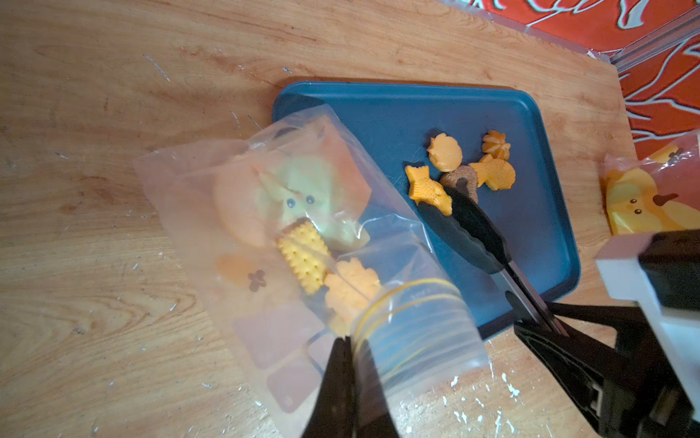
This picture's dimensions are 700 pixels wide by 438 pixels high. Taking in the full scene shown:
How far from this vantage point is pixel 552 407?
299 millimetres

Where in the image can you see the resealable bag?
[234,197]

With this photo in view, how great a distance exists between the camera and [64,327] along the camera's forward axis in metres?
0.153

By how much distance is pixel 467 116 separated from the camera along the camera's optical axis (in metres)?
0.314

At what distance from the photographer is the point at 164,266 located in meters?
0.176

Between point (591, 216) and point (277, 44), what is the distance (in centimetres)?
51.3

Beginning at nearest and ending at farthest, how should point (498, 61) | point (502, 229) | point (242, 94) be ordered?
1. point (242, 94)
2. point (502, 229)
3. point (498, 61)

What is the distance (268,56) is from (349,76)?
8.2cm

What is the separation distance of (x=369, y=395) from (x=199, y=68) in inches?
9.86

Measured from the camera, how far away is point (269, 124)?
22.0 centimetres

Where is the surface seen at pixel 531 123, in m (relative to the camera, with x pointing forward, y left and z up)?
(0.366, -0.265, 0.123)

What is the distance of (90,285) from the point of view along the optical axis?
16.0 centimetres

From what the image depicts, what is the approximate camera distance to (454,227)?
240mm

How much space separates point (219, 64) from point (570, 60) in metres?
0.586

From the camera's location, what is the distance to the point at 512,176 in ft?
0.991

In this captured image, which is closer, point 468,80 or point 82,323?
point 82,323

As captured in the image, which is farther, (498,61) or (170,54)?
(498,61)

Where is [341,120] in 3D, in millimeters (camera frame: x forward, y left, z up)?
(243, 13, 85)
